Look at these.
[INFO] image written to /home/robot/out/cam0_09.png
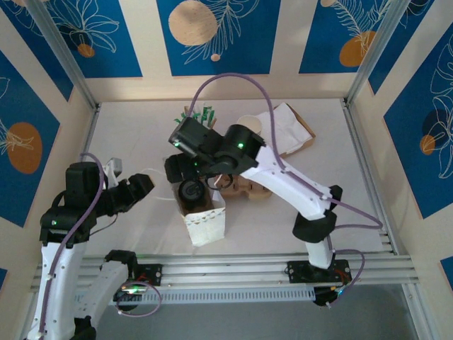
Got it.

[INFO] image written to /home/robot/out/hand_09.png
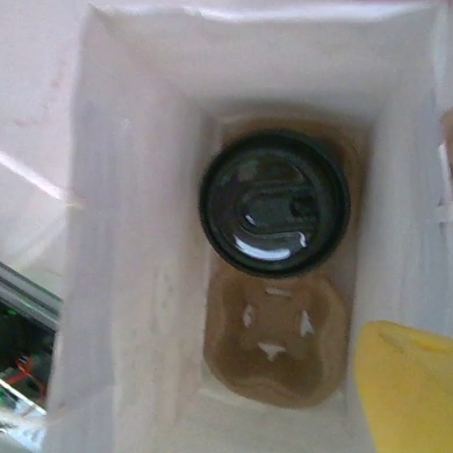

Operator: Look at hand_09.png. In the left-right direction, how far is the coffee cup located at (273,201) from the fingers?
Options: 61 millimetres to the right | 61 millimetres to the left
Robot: 61 millimetres to the right
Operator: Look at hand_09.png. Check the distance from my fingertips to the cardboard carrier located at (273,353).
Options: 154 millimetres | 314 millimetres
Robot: 314 millimetres
